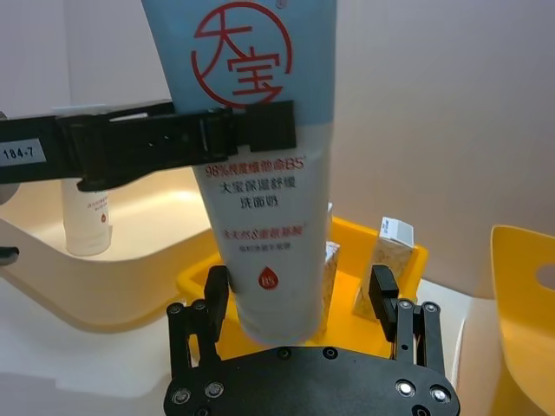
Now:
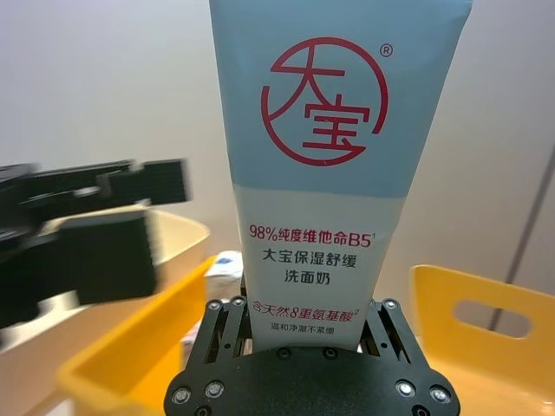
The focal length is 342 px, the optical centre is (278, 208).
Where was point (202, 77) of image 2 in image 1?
hidden
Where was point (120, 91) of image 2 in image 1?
hidden
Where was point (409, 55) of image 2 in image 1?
moved
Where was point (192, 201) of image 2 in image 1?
hidden
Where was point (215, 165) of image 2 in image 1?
hidden
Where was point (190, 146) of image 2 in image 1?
hidden
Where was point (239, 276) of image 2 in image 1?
hidden
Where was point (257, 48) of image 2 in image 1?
moved
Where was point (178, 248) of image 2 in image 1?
hidden
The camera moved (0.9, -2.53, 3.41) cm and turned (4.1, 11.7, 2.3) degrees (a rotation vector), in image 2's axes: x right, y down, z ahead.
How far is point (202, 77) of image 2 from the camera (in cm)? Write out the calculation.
Same point in image 1: hidden, so can't triangulate
Estimated depth ~ 46.6 cm
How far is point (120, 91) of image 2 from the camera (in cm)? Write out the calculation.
Same point in image 1: hidden, so can't triangulate
Estimated depth ~ 51.0 cm
